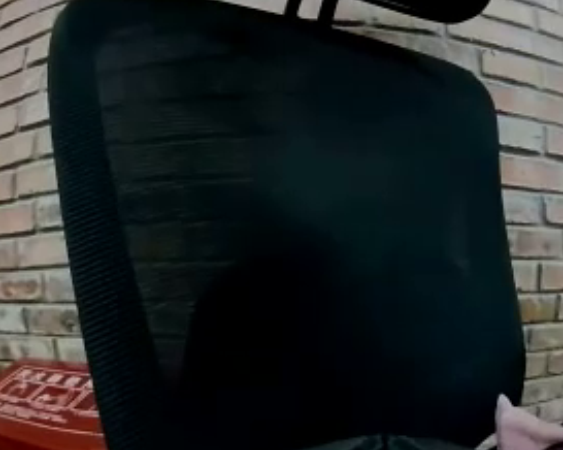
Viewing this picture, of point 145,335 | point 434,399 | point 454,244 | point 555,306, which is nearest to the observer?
point 145,335

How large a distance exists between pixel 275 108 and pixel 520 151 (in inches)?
16.04

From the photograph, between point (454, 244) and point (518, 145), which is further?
point (518, 145)

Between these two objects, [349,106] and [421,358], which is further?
[349,106]

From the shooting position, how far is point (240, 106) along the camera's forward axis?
1.035 feet

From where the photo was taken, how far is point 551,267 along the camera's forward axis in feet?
1.337

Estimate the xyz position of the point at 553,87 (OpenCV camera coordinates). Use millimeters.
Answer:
(459, -279, 411)

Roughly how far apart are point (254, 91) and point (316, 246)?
17.0 centimetres

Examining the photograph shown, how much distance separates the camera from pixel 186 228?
0.270 metres

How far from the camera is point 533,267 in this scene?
1.359ft

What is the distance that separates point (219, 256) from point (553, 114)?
1.921 feet

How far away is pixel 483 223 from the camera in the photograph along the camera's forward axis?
1.109 ft

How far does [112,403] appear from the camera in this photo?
0.186m

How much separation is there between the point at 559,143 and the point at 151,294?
63.7 centimetres

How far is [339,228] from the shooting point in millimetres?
304

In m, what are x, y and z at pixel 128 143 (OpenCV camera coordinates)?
(-0.132, -0.071, 0.274)

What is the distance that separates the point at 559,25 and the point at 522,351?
0.621 meters

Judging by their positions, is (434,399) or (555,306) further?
(555,306)

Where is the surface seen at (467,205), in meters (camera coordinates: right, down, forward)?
(0.225, -0.032, 0.341)

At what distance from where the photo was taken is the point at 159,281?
0.246m

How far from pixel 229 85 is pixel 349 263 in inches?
8.39

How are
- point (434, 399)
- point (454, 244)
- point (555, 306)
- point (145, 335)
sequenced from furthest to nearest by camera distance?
1. point (555, 306)
2. point (454, 244)
3. point (434, 399)
4. point (145, 335)

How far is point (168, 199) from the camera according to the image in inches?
10.74
